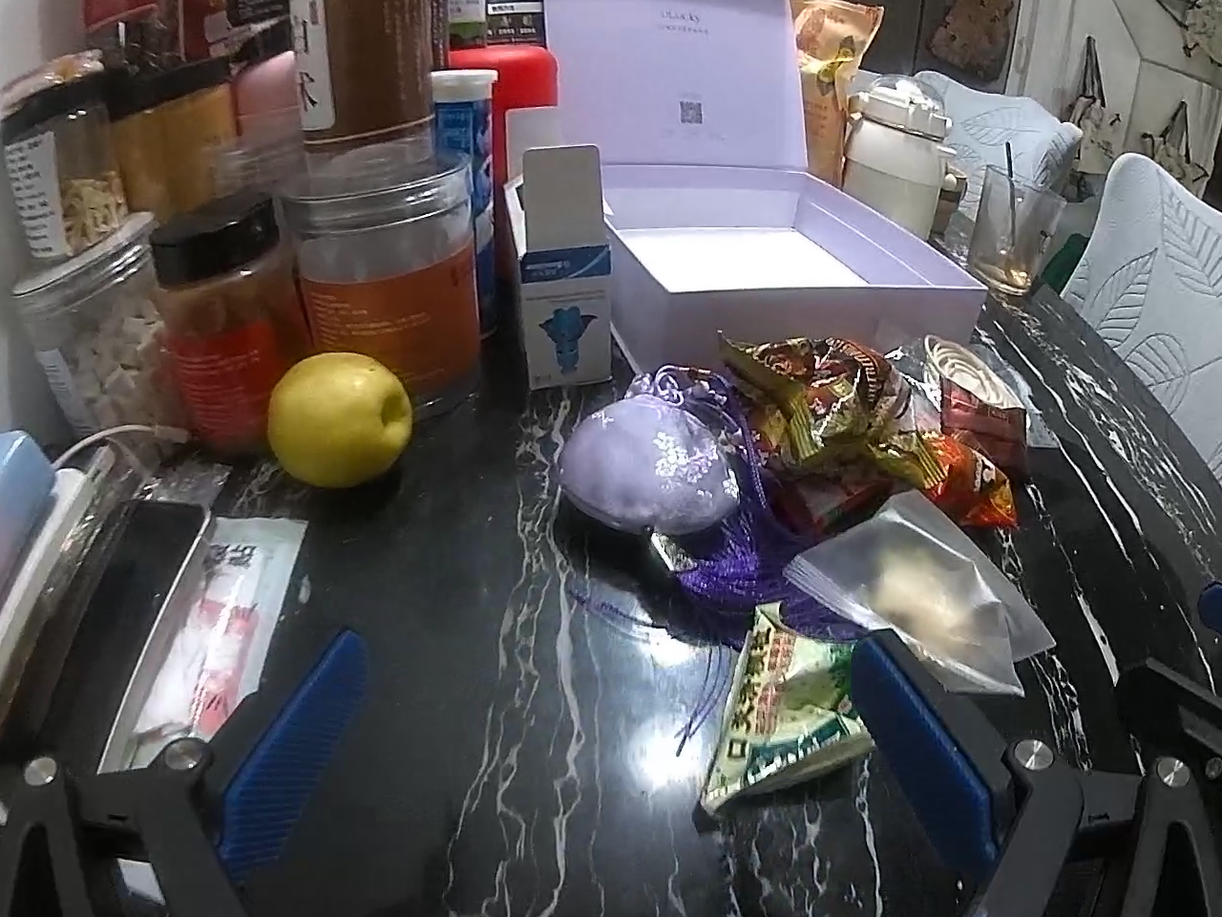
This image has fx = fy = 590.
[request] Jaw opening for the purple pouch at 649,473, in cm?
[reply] roughly 6.4 centimetres
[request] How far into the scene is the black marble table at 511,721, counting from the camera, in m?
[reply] roughly 0.162 metres
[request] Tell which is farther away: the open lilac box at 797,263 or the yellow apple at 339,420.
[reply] the open lilac box
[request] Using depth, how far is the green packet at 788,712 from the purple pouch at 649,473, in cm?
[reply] roughly 9.1 centimetres
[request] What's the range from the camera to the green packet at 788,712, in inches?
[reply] roughly 5.9 inches
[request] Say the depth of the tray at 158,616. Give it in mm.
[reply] roughly 153 millimetres
